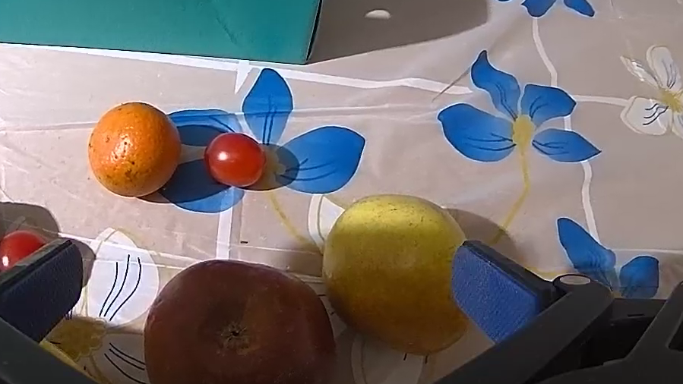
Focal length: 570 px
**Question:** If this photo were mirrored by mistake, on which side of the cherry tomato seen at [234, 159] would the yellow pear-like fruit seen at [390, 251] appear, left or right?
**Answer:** Left.

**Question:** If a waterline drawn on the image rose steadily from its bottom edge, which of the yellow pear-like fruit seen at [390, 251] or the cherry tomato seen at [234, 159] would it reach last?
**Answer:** The cherry tomato.

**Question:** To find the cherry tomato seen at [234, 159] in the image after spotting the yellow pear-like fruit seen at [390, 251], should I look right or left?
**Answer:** Left.

